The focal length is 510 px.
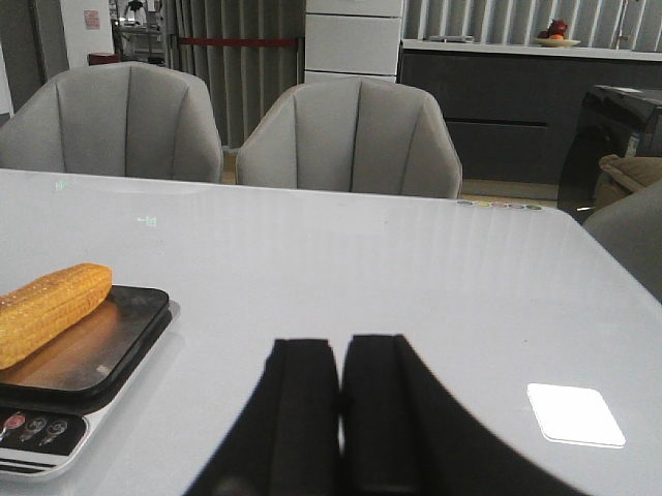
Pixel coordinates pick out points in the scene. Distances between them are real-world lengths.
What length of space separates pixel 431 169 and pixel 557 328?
594 millimetres

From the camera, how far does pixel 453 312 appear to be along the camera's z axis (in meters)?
0.527

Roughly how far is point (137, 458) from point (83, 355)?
0.087 m

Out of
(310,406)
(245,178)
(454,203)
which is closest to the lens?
(310,406)

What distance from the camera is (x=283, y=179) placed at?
1.148 meters

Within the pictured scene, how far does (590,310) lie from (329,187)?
2.363ft

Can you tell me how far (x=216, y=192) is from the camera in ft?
2.802

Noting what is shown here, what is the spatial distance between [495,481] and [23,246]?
2.271 feet

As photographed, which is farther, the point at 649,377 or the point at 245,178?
the point at 245,178

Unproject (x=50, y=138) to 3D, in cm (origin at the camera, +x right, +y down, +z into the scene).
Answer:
(-61.8, -21.6, 114.4)

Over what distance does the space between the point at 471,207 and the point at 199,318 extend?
0.513 m

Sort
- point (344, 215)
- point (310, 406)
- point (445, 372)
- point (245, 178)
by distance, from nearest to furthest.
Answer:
point (310, 406)
point (445, 372)
point (344, 215)
point (245, 178)

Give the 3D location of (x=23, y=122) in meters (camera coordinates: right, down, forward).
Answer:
(-0.656, -0.245, 1.107)

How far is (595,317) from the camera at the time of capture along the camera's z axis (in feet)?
1.742

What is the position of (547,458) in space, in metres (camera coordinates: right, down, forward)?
(0.151, 0.153, 0.354)

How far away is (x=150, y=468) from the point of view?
0.327 metres

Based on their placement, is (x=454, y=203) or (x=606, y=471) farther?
(x=454, y=203)

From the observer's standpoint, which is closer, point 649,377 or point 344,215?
point 649,377

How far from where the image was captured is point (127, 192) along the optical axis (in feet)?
2.740

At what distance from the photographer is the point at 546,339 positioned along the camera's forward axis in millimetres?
490

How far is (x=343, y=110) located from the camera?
1.171 meters

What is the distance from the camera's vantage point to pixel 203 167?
1102mm

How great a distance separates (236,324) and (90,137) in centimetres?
89.0
